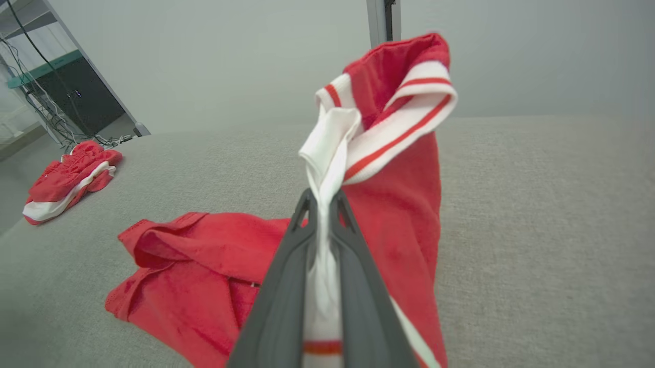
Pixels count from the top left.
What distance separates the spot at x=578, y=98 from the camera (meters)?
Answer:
0.507 meters
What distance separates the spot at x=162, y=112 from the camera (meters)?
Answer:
0.925 meters
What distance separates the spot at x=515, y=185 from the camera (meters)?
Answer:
0.237 meters
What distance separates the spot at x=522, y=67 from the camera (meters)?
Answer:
0.502 meters
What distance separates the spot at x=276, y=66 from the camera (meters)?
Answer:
0.664 meters
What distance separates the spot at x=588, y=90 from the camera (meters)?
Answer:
0.491 meters
